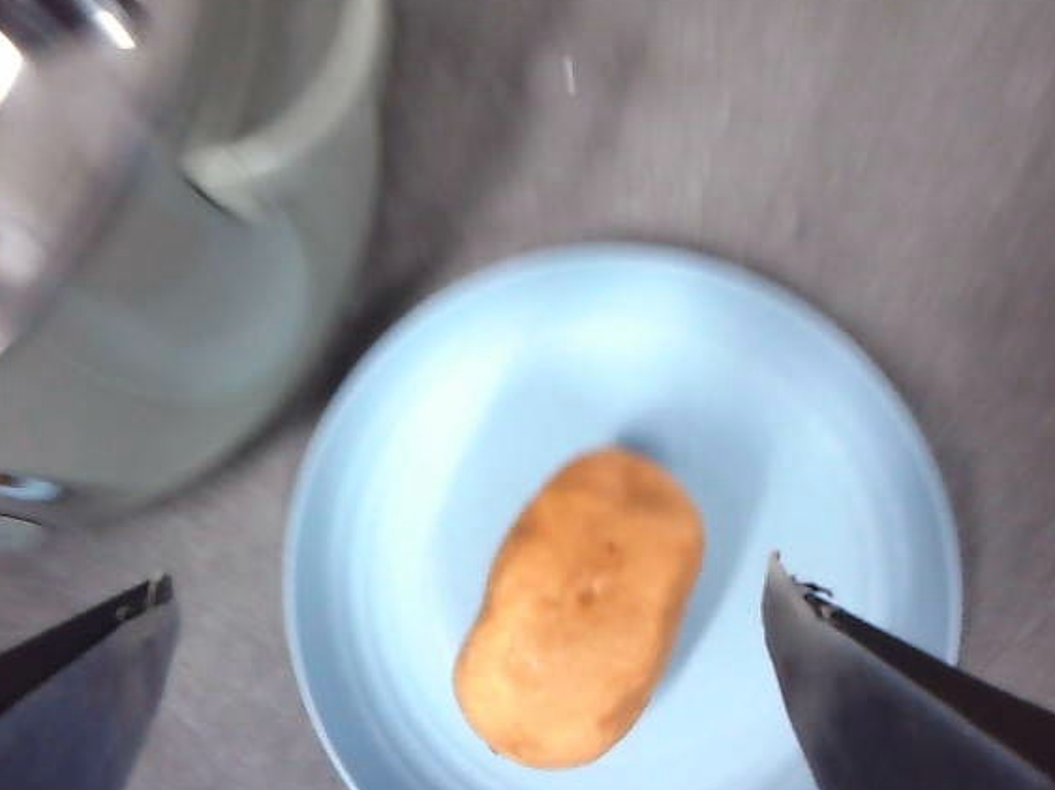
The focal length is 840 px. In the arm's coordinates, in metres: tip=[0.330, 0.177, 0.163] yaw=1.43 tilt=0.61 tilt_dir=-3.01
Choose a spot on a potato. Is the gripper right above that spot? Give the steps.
Potato: pixel (584, 608)
Going straight down, the gripper lands at: (539, 607)
Offset right in the image ≈ 0.012 m
Offset up in the image ≈ 0.000 m
Image right, in the arm's axes = (cos(yaw), sin(yaw)) = (cos(1.43), sin(1.43)) = (0.140, 0.990)
Image up, in the arm's axes = (-sin(yaw), cos(yaw)) = (-0.990, 0.140)
Move = offset right × image right + offset up × image up = 0.012 × (0.140, 0.990) + 0.000 × (-0.990, 0.140) = (0.002, 0.012) m
Goal = tip + move = (0.330, 0.177) + (0.002, 0.012) = (0.332, 0.189) m
Length of the move = √(0.002² + 0.012²) = 0.012 m
Lined up (within 0.02 m)? 0.012 < 0.02, so yes
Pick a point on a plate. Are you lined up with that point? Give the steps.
Plate: pixel (427, 458)
Going straight down, the gripper lands at: (539, 607)
Offset right in the image ≈ -0.043 m
Offset up in the image ≈ 0.051 m
Image right, in the arm's axes = (cos(yaw), sin(yaw)) = (cos(1.43), sin(1.43)) = (0.140, 0.990)
Image up, in the arm's axes = (-sin(yaw), cos(yaw)) = (-0.990, 0.140)
Move = offset right × image right + offset up × image up = -0.043 × (0.140, 0.990) + 0.051 × (-0.990, 0.140) = (-0.057, -0.035) m
Goal = tip + move = (0.330, 0.177) + (-0.057, -0.035) = (0.273, 0.142) m
Length of the move = √((-0.057)² + (-0.035)²) = 0.067 m
Lined up (within 0.02 m)? 0.067 ≥ 0.02, so no
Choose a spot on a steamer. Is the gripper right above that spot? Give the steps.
Steamer: pixel (239, 269)
Going straight down, the gripper lands at: (539, 607)
Offset right in the image ≈ -0.076 m
Offset up in the image ≈ 0.087 m
Image right, in the arm's axes = (cos(yaw), sin(yaw)) = (cos(1.43), sin(1.43)) = (0.140, 0.990)
Image up, in the arm's axes = (-sin(yaw), cos(yaw)) = (-0.990, 0.140)
Move = offset right × image right + offset up × image up = -0.076 × (0.140, 0.990) + 0.087 × (-0.990, 0.140) = (-0.097, -0.063) m
Goal = tip + move = (0.330, 0.177) + (-0.097, -0.063) = (0.233, 0.114) m
Length of the move = √((-0.097)² + (-0.063)²) = 0.116 m
Lined up (within 0.02 m)? 0.116 ≥ 0.02, so no
